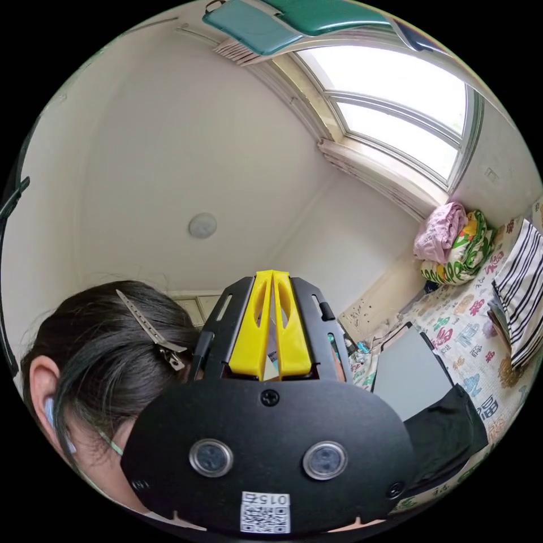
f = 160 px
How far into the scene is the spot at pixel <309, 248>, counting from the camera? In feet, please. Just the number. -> 10.6
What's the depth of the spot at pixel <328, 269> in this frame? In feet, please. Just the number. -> 9.6
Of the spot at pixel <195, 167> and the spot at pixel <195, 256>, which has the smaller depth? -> spot at pixel <195, 167>
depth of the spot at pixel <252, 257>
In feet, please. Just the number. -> 11.2
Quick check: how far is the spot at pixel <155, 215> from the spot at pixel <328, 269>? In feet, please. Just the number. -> 9.6
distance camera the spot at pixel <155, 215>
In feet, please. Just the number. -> 5.4
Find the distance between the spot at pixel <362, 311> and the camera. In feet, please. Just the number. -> 8.1
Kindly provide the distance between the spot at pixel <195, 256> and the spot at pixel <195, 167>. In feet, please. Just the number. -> 4.7
